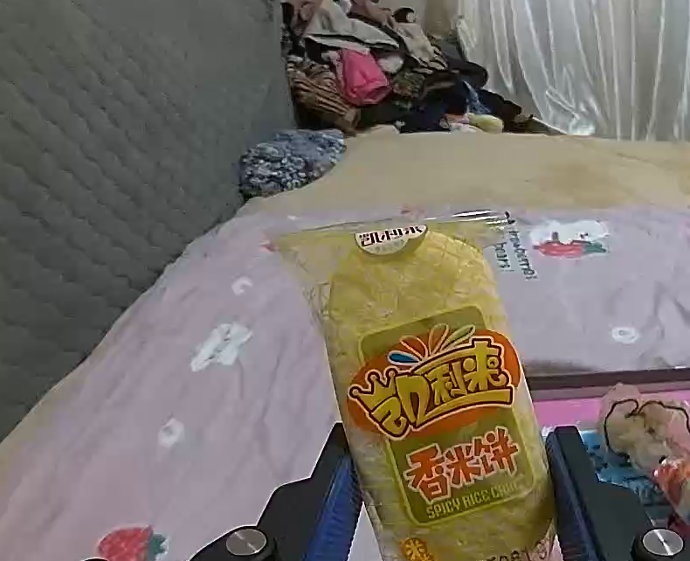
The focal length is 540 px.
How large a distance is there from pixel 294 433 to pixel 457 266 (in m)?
0.434

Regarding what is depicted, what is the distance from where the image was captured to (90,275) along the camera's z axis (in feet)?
2.498

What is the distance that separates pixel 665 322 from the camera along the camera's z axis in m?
0.576

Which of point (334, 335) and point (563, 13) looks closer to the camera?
point (334, 335)

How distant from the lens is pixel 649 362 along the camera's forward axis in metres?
0.517

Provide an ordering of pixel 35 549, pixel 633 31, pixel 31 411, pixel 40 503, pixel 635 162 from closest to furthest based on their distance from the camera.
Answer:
1. pixel 35 549
2. pixel 40 503
3. pixel 31 411
4. pixel 635 162
5. pixel 633 31

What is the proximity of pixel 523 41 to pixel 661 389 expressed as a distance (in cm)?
221.6

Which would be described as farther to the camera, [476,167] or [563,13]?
[563,13]

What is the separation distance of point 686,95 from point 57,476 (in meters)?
2.937

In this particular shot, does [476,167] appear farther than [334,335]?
Yes

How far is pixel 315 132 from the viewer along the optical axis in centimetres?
154.5

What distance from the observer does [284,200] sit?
1.194 metres

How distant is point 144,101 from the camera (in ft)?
3.089

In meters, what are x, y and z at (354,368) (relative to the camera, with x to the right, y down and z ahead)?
(0.002, 0.018, 0.108)

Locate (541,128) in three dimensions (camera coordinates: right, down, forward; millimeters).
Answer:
(815, -658, 2137)

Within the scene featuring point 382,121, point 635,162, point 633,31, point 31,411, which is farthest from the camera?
point 633,31

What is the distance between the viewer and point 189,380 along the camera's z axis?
1.946ft

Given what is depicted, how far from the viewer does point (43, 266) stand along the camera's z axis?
26.20 inches

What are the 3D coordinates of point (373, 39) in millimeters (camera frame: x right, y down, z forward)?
(73, -887, 1863)

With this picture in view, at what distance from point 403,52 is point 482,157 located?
760 mm

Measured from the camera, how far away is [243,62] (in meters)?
1.382

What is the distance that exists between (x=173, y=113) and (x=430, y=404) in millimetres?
1070

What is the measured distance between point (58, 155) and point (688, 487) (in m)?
0.861
